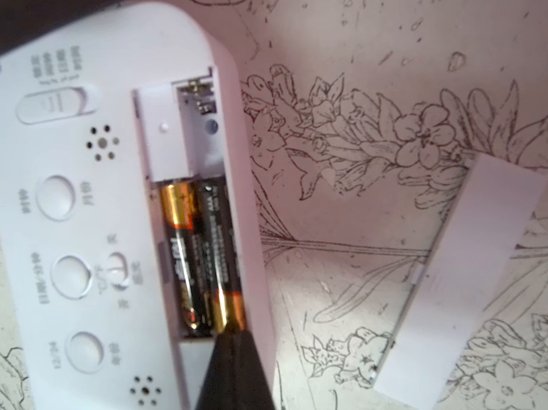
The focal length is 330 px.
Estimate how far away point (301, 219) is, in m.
0.132
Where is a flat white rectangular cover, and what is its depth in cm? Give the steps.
Pixel: (462, 279)
Endpoints: (402, 403), (513, 164)
Size in pixels = √((513 − 402)² + (403 − 164)²) = 264 px
Actual size ≈ 9.5 cm
Distance = focal length × actual size / size in pixels = 330 × 9.5 / 264 = 11.9 cm
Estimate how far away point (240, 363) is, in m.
0.080
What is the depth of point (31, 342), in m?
0.103
